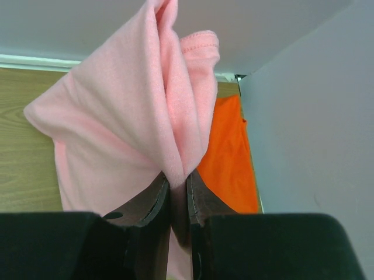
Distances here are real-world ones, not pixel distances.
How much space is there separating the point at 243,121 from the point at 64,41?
0.293m

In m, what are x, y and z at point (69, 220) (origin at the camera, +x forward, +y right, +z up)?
(0.033, -0.017, -0.012)

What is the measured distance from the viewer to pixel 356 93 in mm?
298

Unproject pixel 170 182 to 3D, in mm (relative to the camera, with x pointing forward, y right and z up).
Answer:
(119, -9, -21)

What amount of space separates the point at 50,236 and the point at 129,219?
0.037 metres

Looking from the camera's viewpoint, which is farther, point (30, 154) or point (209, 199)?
point (30, 154)

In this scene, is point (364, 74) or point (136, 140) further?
point (364, 74)

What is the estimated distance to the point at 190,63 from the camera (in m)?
0.125

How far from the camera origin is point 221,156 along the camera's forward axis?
35.9 centimetres

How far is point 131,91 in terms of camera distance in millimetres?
129

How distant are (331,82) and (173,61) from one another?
0.298 metres

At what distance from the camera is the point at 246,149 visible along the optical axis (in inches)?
15.12

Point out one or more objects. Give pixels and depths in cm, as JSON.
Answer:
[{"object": "pink shirt", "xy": [125, 128], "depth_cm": 13.8}, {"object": "orange shirt", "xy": [227, 158], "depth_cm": 36.3}]

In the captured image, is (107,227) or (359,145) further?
(359,145)

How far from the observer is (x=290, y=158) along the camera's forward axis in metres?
0.397

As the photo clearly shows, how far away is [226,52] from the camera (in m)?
0.372

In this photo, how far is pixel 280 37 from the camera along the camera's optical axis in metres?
0.351
